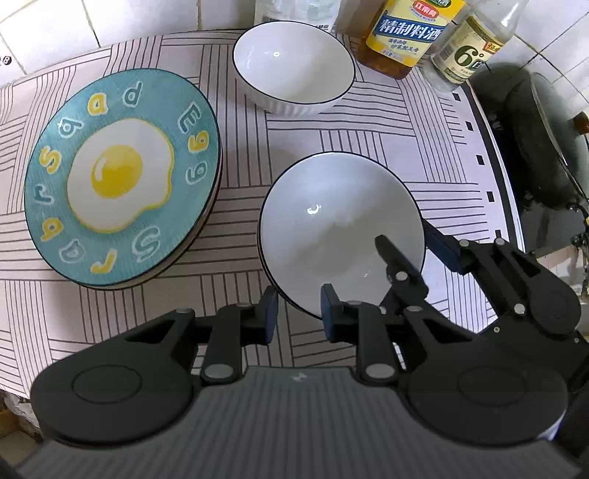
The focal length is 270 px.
Q1. From where this photo was taken, how far away is the spot at (x=150, y=105)? A rough figure will do.
A1. about 8 inches

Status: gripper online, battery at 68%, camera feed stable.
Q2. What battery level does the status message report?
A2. The battery level is reported as 68%.

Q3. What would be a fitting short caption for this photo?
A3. Black gripper reaching for kitchen bowls

Q4. Depth estimate for the smaller white bowl at (x=295, y=66), please. A rough figure will do.
A4. about 10 inches

Q5. What is the Euclidean distance between the smaller white bowl at (x=295, y=66) and the teal fried-egg plate at (x=122, y=177)? A rough figure will do.
A5. about 8 inches

Q6. The spot at (x=363, y=135) or the teal fried-egg plate at (x=122, y=177): which one is nearer the camera?
A6. the teal fried-egg plate at (x=122, y=177)

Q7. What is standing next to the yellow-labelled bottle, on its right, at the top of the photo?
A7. A clear glass bottle with a green and yellow label is next to it.

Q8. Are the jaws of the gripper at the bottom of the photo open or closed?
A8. The jaws are open, with a visible gap between them.

